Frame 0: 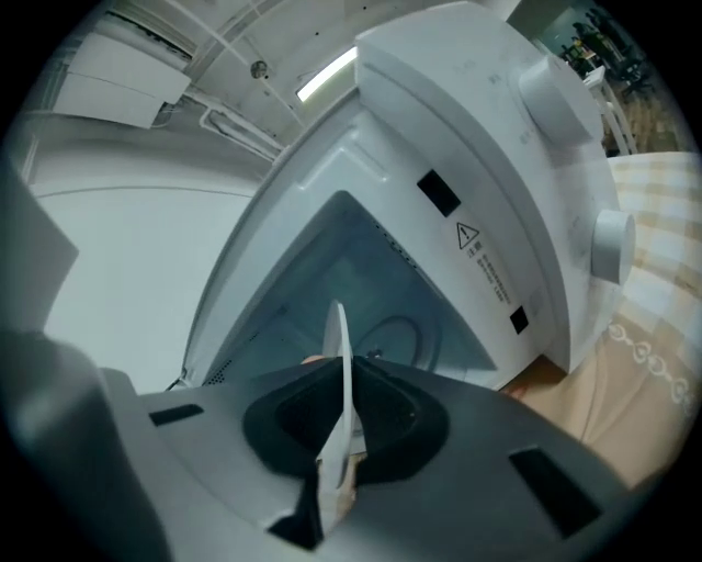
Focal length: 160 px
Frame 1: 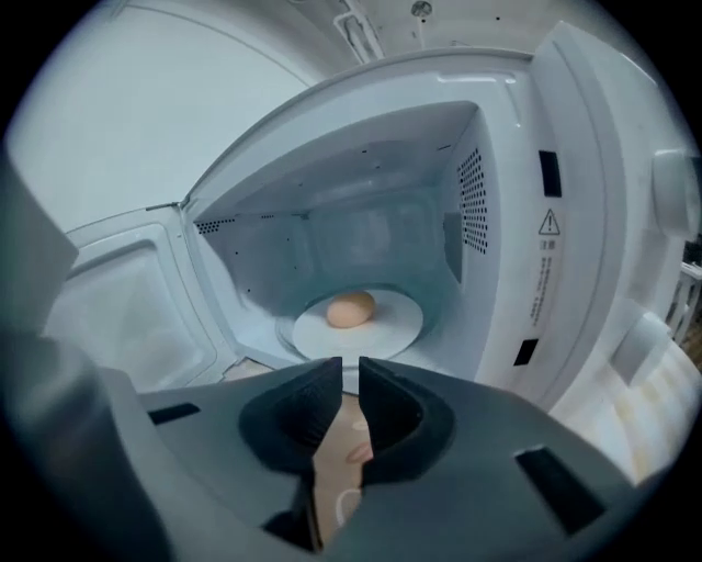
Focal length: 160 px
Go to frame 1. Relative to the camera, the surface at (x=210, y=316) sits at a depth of seven inches.
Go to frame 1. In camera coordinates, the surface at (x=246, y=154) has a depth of four inches.
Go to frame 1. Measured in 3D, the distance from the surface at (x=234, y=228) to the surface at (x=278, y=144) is seven inches.
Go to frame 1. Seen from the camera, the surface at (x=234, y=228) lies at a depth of nine inches.
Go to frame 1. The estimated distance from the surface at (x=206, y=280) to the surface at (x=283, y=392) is eight inches.
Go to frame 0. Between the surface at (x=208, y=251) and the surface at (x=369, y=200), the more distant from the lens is the surface at (x=208, y=251).
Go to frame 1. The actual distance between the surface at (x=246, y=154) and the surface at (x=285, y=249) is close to ten inches.
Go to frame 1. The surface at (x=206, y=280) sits seven inches from the camera.
